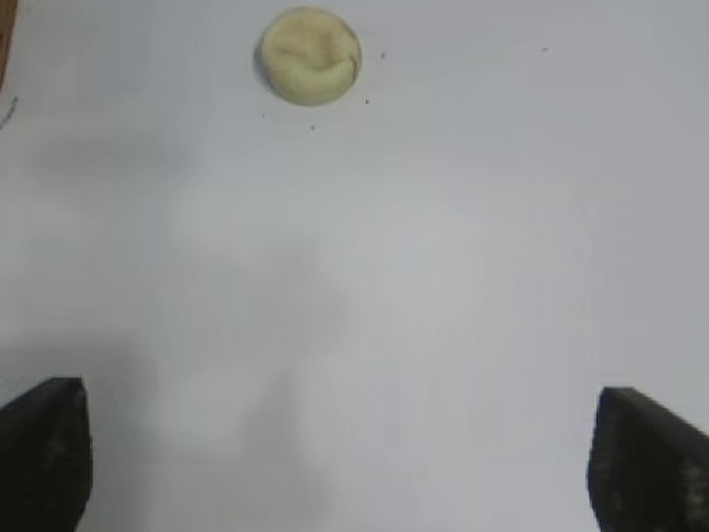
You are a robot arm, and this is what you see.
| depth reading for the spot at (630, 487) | 11.0 cm |
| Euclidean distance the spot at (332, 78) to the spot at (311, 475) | 22.4 cm |
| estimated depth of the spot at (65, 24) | 49.2 cm |
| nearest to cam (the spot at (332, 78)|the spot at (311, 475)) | the spot at (311, 475) |
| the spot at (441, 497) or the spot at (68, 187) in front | the spot at (441, 497) |
